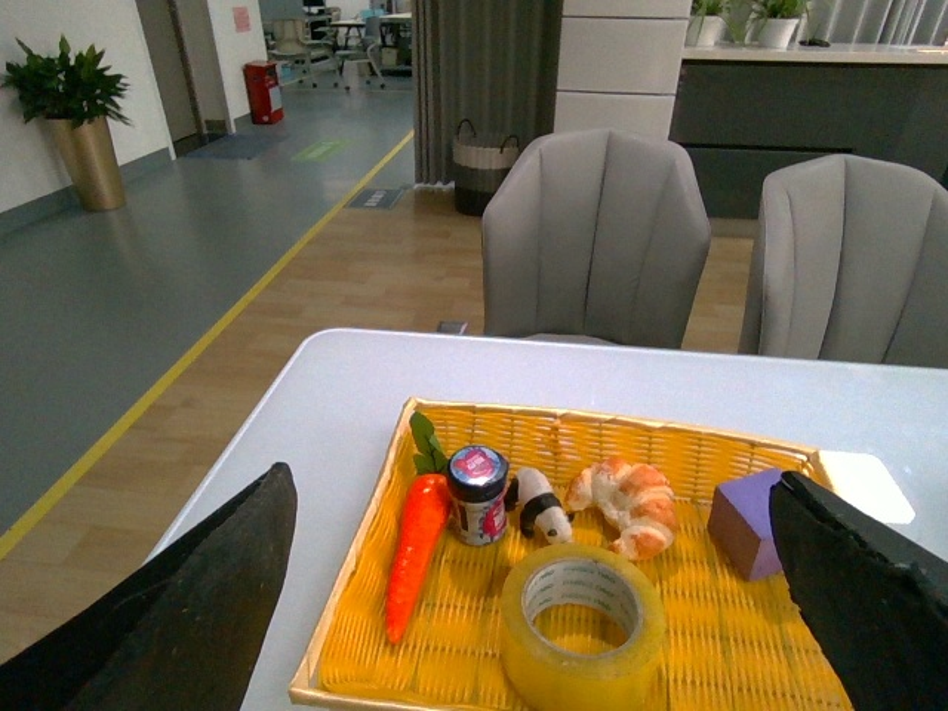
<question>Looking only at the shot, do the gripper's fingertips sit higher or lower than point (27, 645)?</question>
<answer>higher</answer>
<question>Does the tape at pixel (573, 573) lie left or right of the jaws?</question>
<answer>right</answer>
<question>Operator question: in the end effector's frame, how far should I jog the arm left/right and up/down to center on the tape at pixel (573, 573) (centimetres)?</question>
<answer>6.7 to the right, 28.5 down</answer>
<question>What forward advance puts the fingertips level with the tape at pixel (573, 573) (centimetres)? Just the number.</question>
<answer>22.3</answer>
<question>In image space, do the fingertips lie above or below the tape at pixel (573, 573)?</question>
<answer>above</answer>
